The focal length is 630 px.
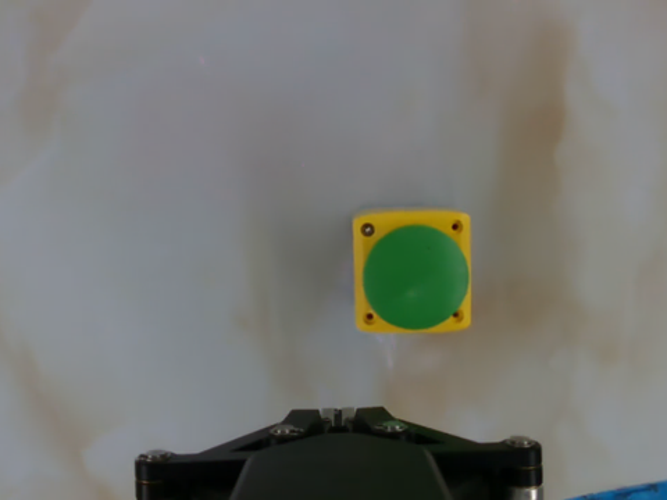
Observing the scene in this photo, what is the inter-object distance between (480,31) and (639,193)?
15.3 cm

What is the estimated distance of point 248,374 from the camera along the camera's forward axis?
43.9cm

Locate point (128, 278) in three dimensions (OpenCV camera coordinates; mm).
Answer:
(-139, 19, 429)

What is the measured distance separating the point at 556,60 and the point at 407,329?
0.663 feet

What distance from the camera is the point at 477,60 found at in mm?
409

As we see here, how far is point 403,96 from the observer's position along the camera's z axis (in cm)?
41.3

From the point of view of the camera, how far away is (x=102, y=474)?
44.9 centimetres

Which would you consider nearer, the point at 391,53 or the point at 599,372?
the point at 391,53

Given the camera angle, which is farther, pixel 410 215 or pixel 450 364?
pixel 450 364

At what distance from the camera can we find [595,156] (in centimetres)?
41.8

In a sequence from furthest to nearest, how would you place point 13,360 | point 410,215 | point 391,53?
point 13,360 → point 391,53 → point 410,215

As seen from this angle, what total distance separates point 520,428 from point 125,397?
28.0 centimetres

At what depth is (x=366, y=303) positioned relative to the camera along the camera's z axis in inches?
14.62

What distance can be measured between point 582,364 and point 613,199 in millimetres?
117

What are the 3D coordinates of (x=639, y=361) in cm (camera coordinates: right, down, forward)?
(21.5, 7.8, 43.8)

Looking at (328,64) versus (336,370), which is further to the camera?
(336,370)

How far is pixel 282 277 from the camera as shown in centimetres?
42.9

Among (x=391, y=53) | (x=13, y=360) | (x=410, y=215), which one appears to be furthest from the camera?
(x=13, y=360)

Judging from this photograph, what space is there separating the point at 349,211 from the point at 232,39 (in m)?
0.134

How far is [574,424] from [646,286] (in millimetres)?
109

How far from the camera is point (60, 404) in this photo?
1.448 feet

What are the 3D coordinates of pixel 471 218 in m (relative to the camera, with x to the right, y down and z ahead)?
(0.094, -0.021, 0.424)

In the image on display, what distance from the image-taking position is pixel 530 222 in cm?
42.4
